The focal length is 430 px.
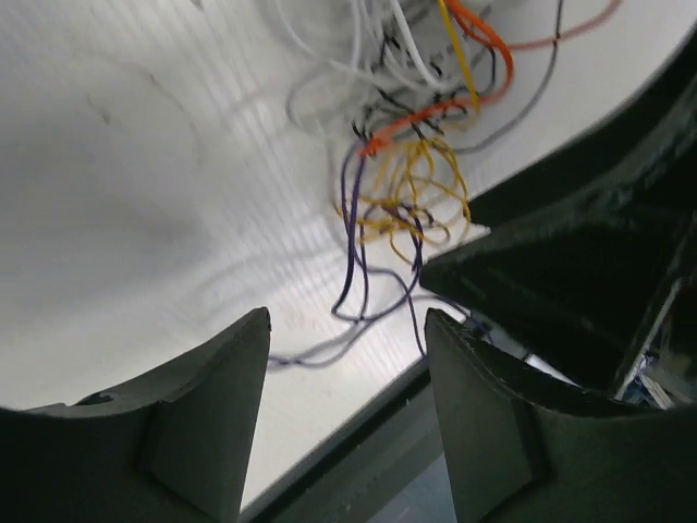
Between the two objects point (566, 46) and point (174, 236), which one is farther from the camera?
point (566, 46)

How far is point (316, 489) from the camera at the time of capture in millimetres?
310

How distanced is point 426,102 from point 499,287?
0.09 meters

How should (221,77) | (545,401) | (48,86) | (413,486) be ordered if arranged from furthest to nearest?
1. (413,486)
2. (221,77)
3. (48,86)
4. (545,401)

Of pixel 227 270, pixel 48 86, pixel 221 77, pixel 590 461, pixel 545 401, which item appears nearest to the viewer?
pixel 590 461

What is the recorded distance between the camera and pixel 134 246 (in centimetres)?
14.3

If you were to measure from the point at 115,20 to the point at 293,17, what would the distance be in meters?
0.05

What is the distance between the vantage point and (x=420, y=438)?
0.37m

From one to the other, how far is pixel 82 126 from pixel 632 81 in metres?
0.30

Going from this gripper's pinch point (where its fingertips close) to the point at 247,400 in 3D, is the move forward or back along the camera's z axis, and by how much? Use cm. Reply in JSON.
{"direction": "back", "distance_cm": 3.4}

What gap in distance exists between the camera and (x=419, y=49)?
0.542 ft

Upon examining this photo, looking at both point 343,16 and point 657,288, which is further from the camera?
point 343,16

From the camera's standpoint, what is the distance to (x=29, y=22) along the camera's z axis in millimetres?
101

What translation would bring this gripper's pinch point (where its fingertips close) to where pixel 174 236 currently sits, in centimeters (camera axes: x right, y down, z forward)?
(-6.1, -2.8, 0.0)

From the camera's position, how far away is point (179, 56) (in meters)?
0.12

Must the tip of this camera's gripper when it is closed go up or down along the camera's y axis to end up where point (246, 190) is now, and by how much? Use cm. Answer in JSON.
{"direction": "up", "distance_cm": 4.6}

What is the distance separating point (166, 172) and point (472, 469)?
12.2 cm

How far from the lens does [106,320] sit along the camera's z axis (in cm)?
15.2

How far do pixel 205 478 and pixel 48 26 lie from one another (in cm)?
11.1

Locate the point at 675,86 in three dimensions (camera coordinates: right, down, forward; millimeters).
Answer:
(107, -60, 139)

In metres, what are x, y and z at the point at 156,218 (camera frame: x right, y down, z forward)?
(-0.066, -0.017, 0.142)

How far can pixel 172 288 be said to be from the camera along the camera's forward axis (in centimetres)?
16.0

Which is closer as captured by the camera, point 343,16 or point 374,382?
point 343,16

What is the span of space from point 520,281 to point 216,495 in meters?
0.11

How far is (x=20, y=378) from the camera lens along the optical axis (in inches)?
5.70

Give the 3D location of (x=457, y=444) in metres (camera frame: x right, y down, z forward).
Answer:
(0.025, 0.042, 0.102)

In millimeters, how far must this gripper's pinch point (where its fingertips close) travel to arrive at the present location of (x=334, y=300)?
66
